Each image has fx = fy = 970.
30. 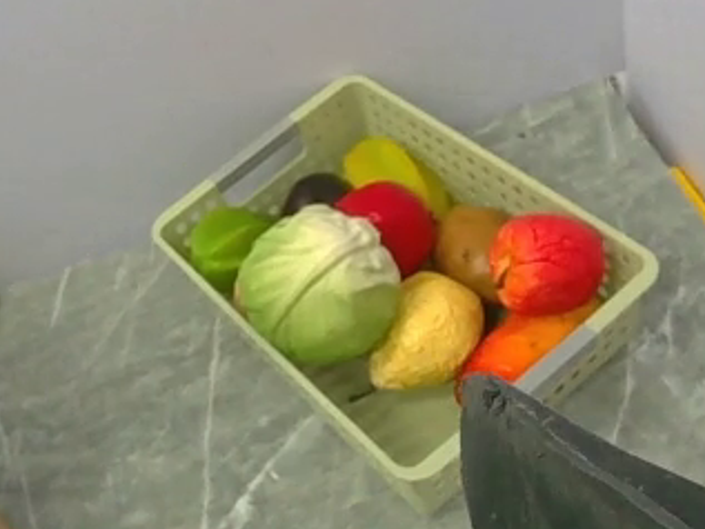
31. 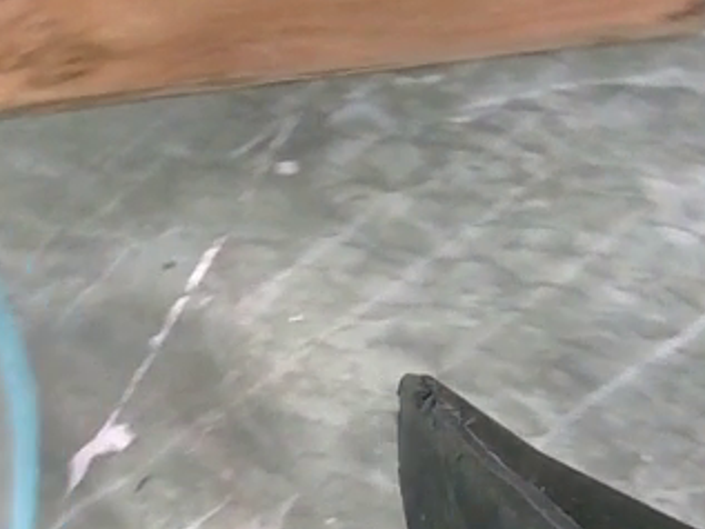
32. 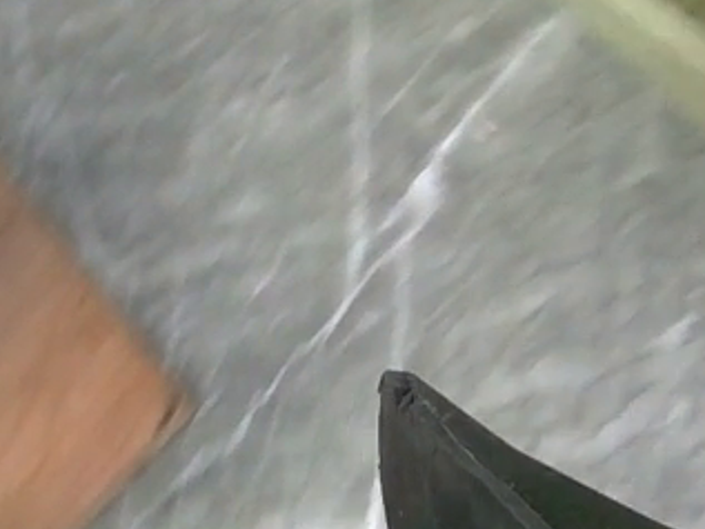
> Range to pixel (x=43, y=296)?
41.5 cm
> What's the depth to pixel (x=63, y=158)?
44.5 cm
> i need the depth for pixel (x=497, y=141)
37.7 cm
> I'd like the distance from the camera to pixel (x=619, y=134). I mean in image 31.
36.8 cm
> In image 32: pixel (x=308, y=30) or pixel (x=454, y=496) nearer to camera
Pixel (x=454, y=496)
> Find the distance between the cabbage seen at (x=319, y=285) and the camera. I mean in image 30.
58.7 cm
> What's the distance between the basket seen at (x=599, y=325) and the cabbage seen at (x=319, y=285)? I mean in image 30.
16.5 cm
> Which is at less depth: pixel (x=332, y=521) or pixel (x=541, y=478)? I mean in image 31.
Pixel (x=541, y=478)
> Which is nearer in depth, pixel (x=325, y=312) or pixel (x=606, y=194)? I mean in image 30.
Pixel (x=325, y=312)
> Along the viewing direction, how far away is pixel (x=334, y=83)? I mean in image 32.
40.7 cm
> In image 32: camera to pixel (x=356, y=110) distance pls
40.0 cm
